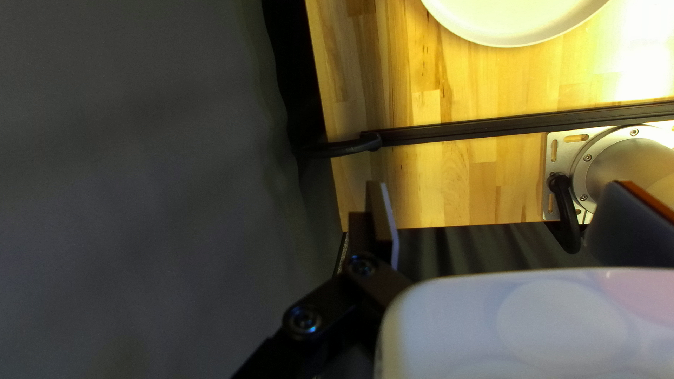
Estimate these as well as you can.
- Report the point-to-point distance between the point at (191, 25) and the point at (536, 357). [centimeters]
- approximately 43.9 centimeters
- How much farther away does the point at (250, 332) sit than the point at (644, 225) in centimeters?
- approximately 34.3 centimeters
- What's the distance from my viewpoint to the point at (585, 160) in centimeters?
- approximately 47.0 centimeters
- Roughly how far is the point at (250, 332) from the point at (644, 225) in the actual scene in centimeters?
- approximately 43.2 centimeters
